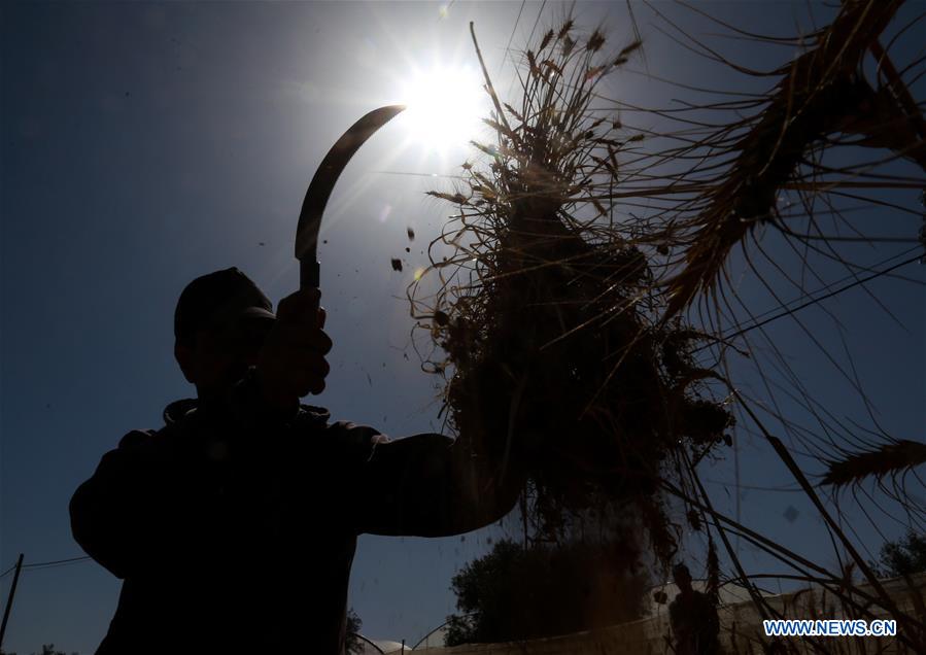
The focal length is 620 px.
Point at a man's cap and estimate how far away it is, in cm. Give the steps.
Pixel: (218, 302)
Edge pixels: (174, 314), (263, 291)
Size in pixels = sqrt((263 - 174)^2 + (314 - 291)^2) = 92 px
Real size: about 17.6 cm
Distance = focal length * real size / size in pixels = 620 * 17.6 / 92 = 118.6 cm
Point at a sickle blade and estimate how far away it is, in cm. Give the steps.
Pixel: (327, 185)
Edge pixels: (300, 286), (374, 109)
Size in pixels = sqrt((374 - 300)^2 + (286 - 109)^2) = 192 px
Real size: about 30.9 cm
Distance = focal length * real size / size in pixels = 620 * 30.9 / 192 = 99.8 cm
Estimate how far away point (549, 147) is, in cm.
97.0
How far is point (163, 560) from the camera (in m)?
0.880
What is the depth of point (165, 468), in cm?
92.9
